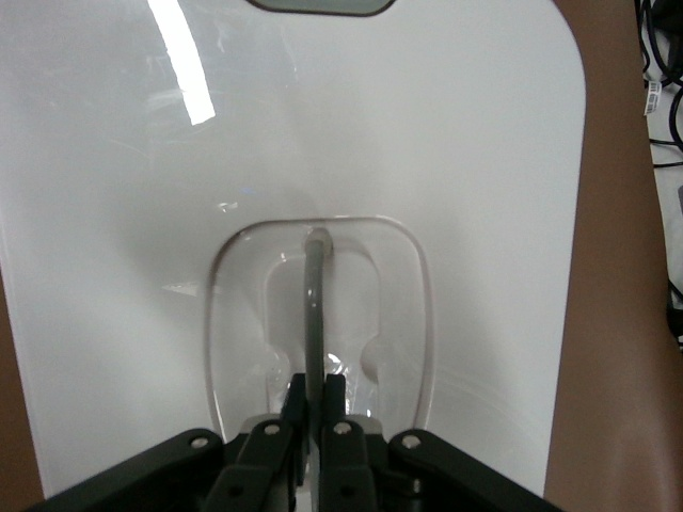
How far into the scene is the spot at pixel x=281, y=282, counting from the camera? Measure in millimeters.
183mm
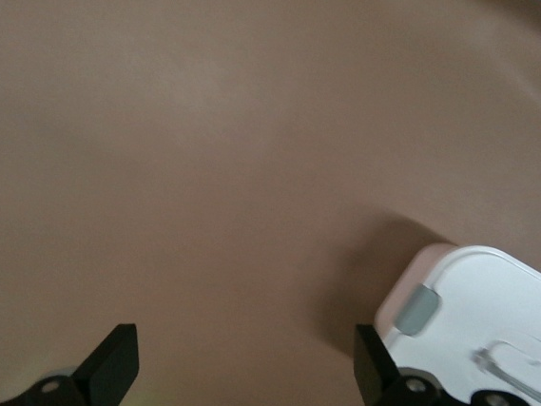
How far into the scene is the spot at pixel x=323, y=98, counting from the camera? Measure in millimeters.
598mm
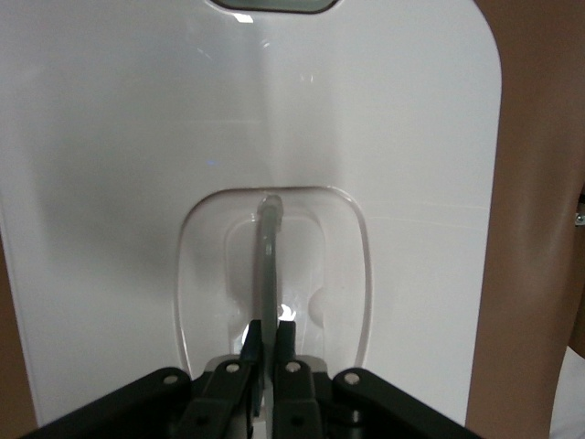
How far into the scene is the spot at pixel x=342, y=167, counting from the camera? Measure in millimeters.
207mm
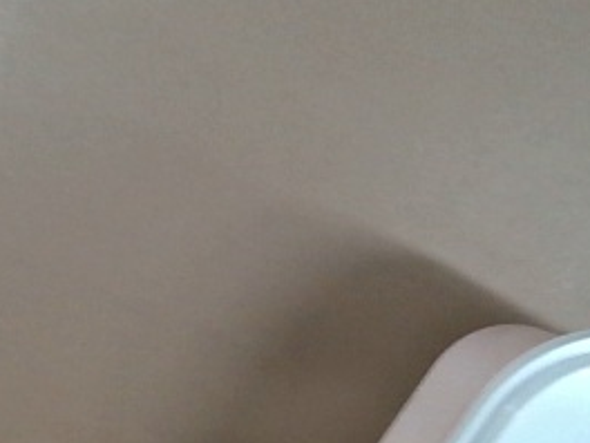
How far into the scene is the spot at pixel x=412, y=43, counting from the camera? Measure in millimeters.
490mm
